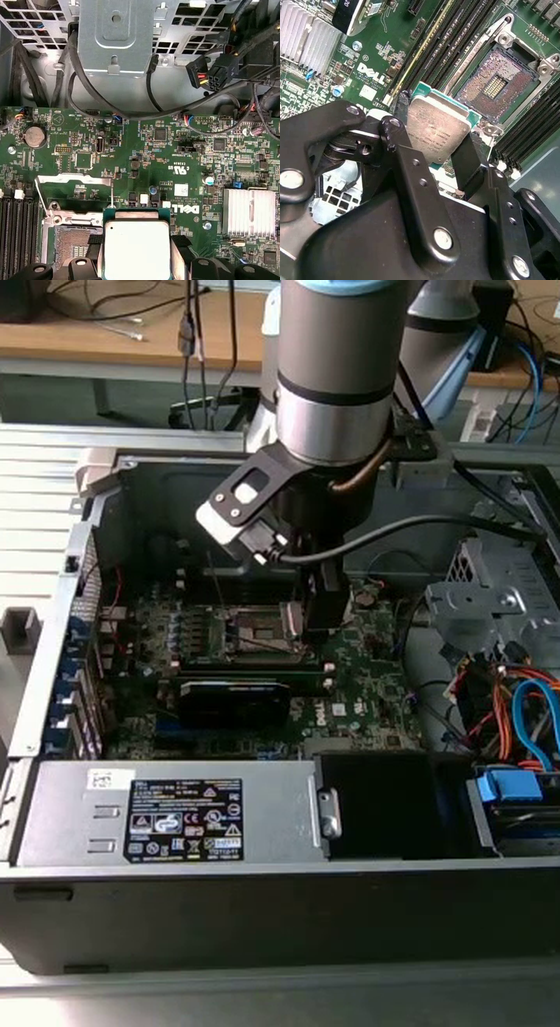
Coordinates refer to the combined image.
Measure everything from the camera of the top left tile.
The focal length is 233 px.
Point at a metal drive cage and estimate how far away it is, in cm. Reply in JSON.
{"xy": [116, 34], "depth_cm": 15.0}
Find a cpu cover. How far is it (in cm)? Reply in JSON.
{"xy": [74, 178], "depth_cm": 22.8}
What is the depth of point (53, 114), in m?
0.232
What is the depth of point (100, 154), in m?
0.229
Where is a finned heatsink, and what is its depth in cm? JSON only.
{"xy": [249, 211], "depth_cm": 21.3}
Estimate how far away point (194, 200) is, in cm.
22.5
